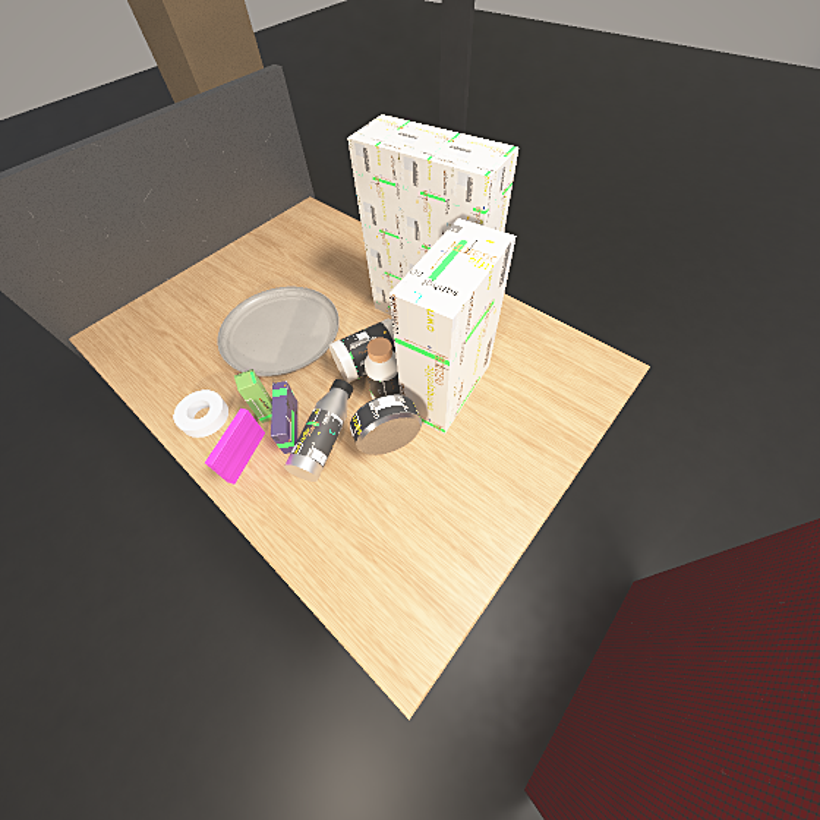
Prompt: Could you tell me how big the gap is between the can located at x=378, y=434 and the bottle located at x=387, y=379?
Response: 1.4 in.

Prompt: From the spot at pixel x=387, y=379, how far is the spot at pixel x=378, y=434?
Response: 3.1 in.

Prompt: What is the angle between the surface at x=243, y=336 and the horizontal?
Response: 0 degrees.

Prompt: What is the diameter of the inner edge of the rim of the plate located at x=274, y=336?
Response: 7.4 in.

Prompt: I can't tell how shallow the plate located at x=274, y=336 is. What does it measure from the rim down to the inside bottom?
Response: 0.5 in.

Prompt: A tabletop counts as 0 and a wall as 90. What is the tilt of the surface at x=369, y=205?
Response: 90 degrees.

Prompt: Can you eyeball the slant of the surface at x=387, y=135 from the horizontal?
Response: 0 degrees.

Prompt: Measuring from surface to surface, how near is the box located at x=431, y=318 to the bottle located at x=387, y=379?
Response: 0.6 in.

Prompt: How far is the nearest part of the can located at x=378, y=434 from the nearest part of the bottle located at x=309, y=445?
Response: 0.9 in.

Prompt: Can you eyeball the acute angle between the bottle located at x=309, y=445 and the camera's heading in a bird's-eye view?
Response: 21 degrees.

